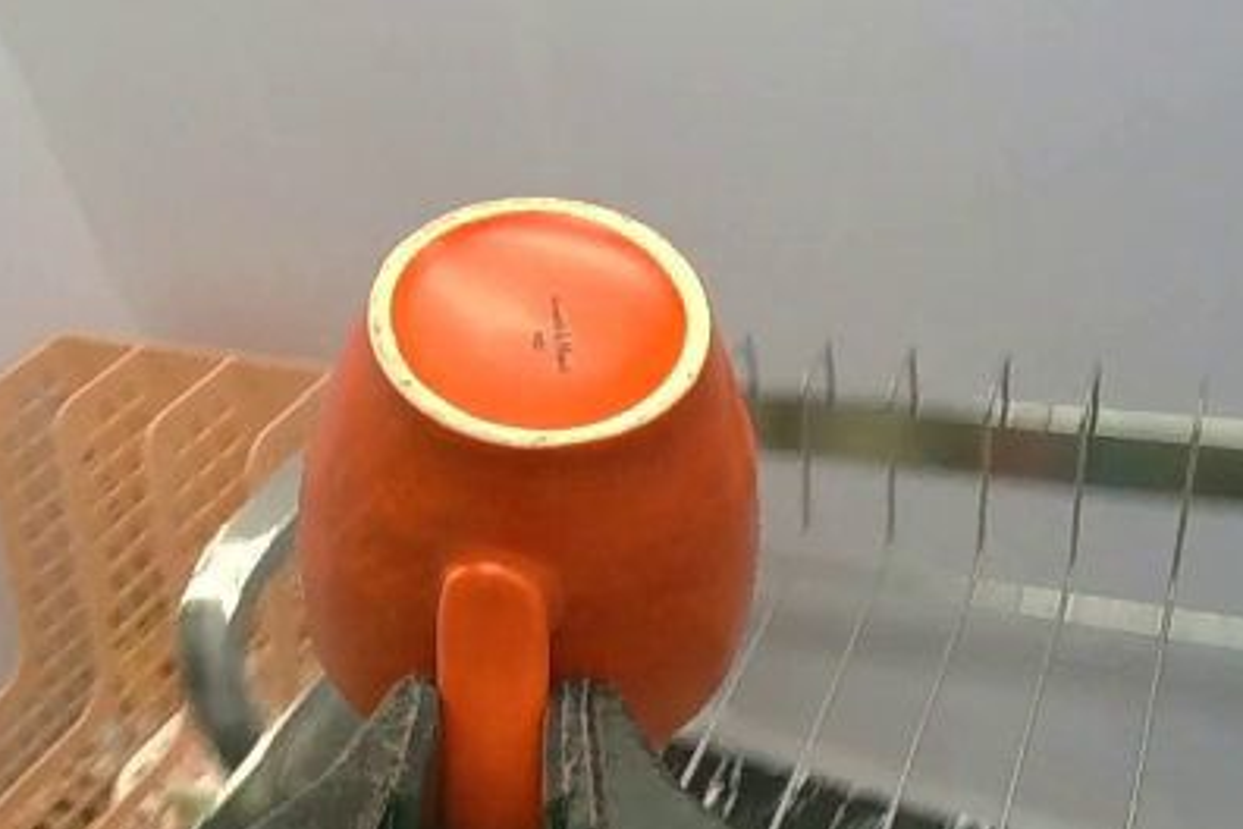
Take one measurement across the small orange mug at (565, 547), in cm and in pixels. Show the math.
True span ≈ 5.5 cm
Opposite edges: (299, 547), (754, 547)
Span in pixels = 754 - 299 = 455 px
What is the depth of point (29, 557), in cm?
83.3
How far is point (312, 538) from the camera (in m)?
0.149
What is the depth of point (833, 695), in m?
0.735
